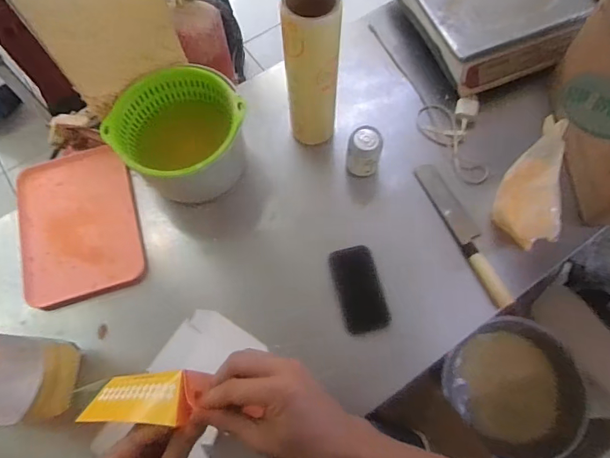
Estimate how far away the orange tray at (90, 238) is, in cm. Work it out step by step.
Opposite edges: (62, 156), (90, 296)
Actual size ≈ 27.3 cm
Size in the image = √((90 - 62)² + (296 - 156)²) = 143 px
Focal length ≈ 430 px
Depth = focal length · actual size / size in the image = 430 · 27.3 / 143 = 82.1 cm
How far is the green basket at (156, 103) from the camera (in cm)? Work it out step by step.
Opposite edges: (102, 121), (243, 120)
Actual size ≈ 25.8 cm
Size in the image = √((243 - 102)² + (121 - 120)²) = 141 px
Depth = focal length · actual size / size in the image = 430 · 25.8 / 141 = 78.7 cm
